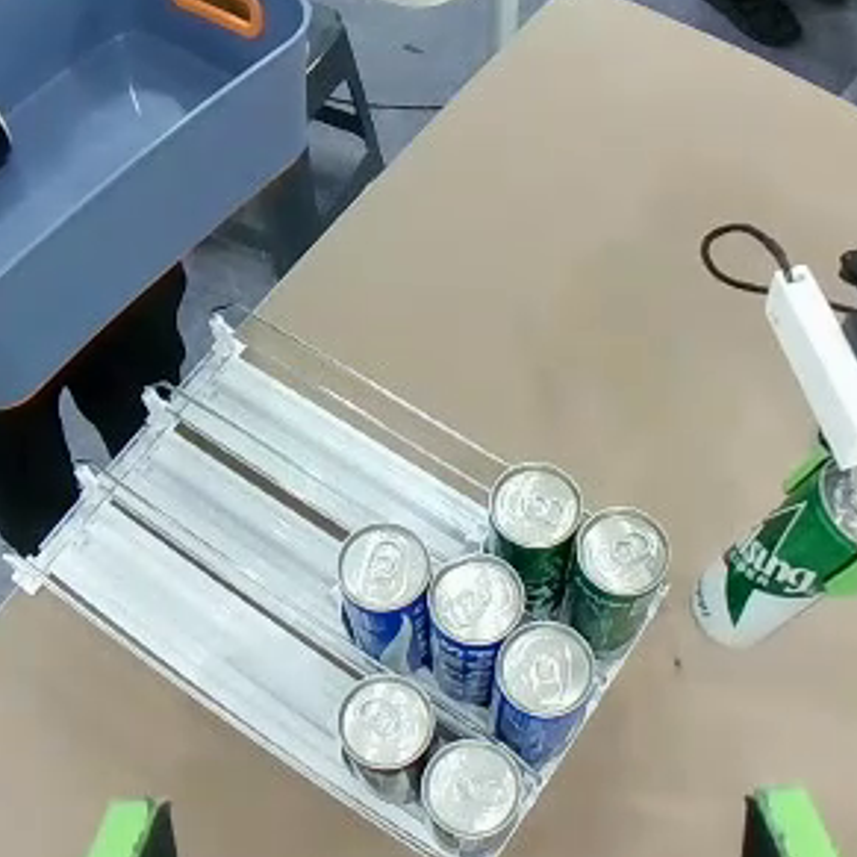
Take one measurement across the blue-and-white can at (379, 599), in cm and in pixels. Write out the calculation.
Actual span ≈ 4.4 cm
Edge pixels: (343, 599), (425, 599)
Span in the image = 425 − 343 = 82 px
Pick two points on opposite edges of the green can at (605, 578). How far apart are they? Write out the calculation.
Actual span ≈ 4.6 cm
Edge pixels: (574, 564), (652, 600)
Span in the image = √((652 − 574)² + (600 − 564)²) = 86 px
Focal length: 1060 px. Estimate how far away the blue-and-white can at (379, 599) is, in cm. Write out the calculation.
Depth = focal length × actual span / span in the image = 1060 × 4.4 / 82 = 56.9 cm
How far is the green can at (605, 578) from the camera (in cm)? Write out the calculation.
Depth = focal length × actual span / span in the image = 1060 × 4.6 / 86 = 56.7 cm
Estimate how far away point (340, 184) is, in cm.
201.1
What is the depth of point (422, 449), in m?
0.754
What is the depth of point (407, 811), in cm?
63.1
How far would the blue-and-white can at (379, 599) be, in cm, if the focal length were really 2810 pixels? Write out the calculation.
Depth = focal length × actual span / span in the image = 2810 × 4.4 / 82 = 150.8 cm
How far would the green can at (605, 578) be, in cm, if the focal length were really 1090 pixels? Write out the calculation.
Depth = focal length × actual span / span in the image = 1090 × 4.6 / 86 = 58.3 cm
